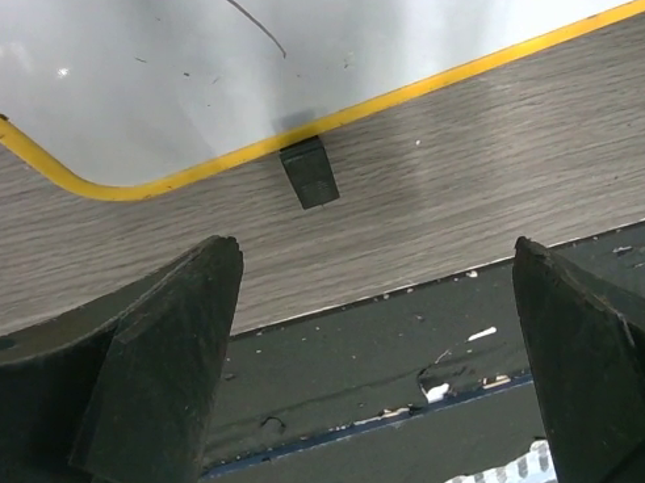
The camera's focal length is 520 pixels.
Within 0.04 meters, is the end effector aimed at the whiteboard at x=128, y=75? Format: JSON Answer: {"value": false}
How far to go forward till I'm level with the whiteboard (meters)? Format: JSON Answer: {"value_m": 0.02}
